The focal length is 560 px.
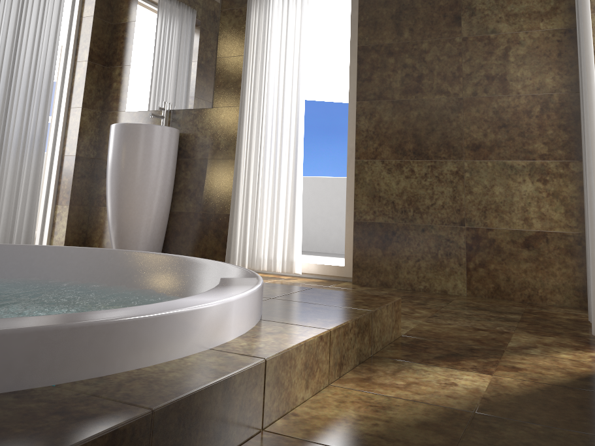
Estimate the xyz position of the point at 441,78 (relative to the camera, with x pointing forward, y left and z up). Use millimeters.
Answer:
(3180, -838, 819)

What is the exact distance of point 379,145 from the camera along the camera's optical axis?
334cm

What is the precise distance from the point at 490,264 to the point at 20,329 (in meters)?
2.62

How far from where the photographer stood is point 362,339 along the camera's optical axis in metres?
1.70

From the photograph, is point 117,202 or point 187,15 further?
point 187,15

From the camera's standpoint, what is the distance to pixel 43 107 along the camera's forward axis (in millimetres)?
3722

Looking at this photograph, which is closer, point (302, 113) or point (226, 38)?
point (302, 113)

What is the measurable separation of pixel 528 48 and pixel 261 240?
1932 mm

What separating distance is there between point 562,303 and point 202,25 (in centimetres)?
283

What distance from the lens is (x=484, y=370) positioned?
1.68 metres

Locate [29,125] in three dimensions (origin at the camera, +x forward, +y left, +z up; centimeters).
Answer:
(366, 177, 63)

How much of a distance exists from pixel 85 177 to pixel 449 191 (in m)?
2.62

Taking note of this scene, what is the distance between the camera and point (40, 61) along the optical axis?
366cm

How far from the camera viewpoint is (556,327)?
93.9 inches

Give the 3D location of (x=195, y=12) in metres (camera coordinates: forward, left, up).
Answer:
(3.91, 0.75, 1.51)

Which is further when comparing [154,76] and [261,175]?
[154,76]

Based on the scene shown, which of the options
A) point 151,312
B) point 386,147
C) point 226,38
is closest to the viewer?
point 151,312

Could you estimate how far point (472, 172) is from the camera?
312 centimetres

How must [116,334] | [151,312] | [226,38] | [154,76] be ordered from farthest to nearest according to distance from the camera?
[154,76], [226,38], [151,312], [116,334]

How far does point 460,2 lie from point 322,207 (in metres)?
3.41

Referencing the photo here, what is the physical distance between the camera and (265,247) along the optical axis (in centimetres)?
362

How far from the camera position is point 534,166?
2.99 m

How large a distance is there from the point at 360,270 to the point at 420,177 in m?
0.64
